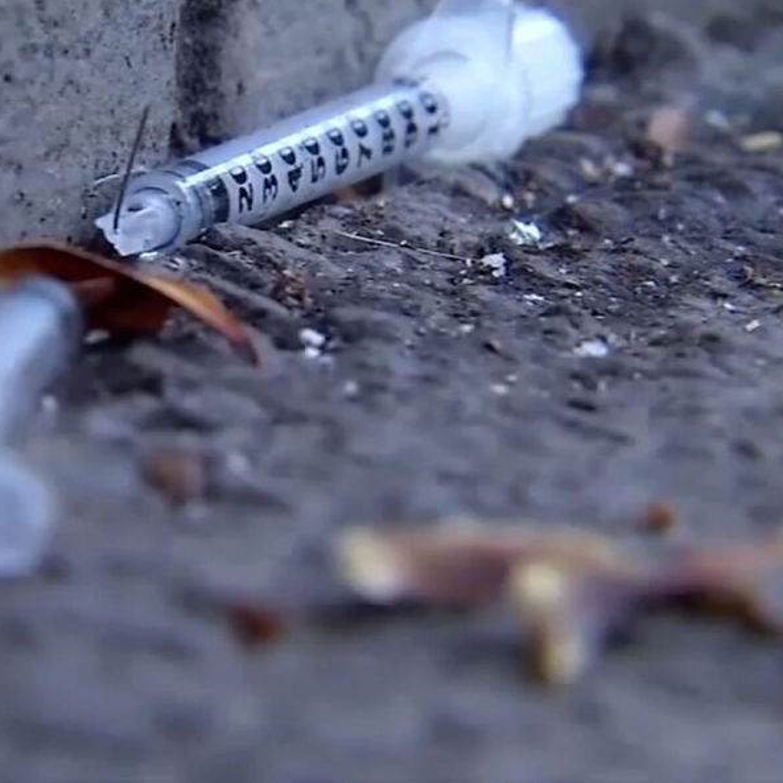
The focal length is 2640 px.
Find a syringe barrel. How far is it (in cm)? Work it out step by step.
Pixel: (297, 159)
Edges: (126, 206), (445, 104)
Span in the image = √((445 - 126)² + (206 - 104)²) = 335 px
Physical span ≈ 3.6 cm
Depth = focal length × physical span / span in the image = 2640 × 3.6 / 335 = 28.4 cm
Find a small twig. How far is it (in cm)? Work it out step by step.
Pixel: (403, 247)
Edges: (337, 233), (473, 262)
Span in the image = √((473 - 337)² + (262 - 233)²) = 139 px
Physical span ≈ 1.5 cm
Depth = focal length × physical span / span in the image = 2640 × 1.5 / 139 = 28.5 cm
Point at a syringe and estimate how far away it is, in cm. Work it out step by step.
Pixel: (376, 126)
Edges: (104, 235), (571, 40)
Span in the image = √((571 - 104)² + (235 - 40)²) = 506 px
Physical span ≈ 5.7 cm
Depth = focal length × physical span / span in the image = 2640 × 5.7 / 506 = 29.7 cm
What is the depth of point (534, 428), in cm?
23.2
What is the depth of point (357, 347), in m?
0.247
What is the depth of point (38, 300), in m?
0.234
